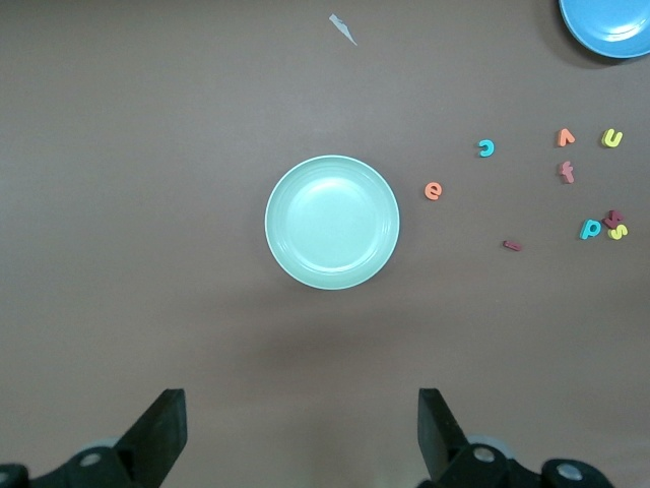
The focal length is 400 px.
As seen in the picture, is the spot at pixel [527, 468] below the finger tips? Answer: Yes.
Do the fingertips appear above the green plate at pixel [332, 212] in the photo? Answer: No.
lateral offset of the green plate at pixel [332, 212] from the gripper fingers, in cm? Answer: 1.6 cm right.
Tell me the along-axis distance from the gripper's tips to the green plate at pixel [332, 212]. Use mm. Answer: 439 mm.
